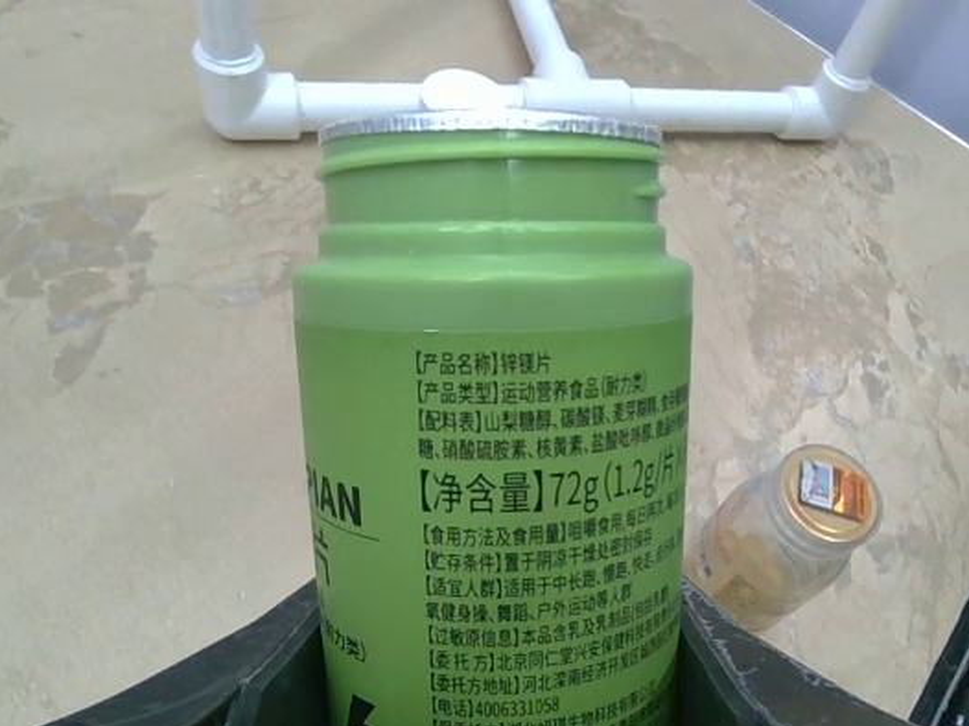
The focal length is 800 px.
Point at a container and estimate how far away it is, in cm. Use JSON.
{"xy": [494, 293], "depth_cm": 7.9}
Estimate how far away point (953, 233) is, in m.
0.533
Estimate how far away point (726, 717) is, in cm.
8.9
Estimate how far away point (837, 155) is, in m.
0.550
